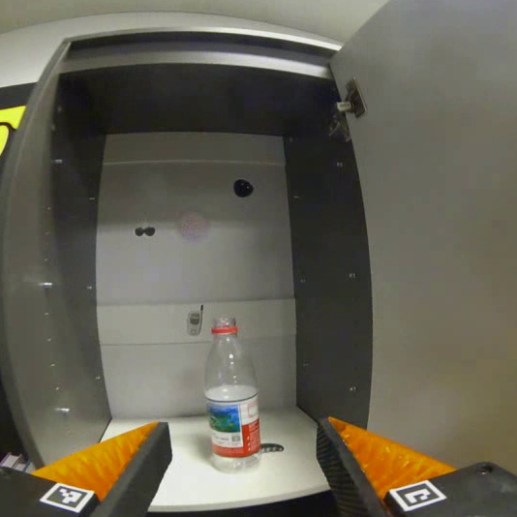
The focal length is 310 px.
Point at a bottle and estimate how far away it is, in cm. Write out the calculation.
Position in the image: (228, 364)
Edges: (205, 396), (257, 392)
Apparent span = √((257 − 205)² + (396 − 392)²) = 52 px
Actual span ≈ 6.0 cm
Depth = focal length × actual span ÷ apparent span = 310 × 6.0 ÷ 52 = 35.8 cm
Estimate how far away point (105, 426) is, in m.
0.44
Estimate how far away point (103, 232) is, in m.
0.51
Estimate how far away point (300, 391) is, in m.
0.54
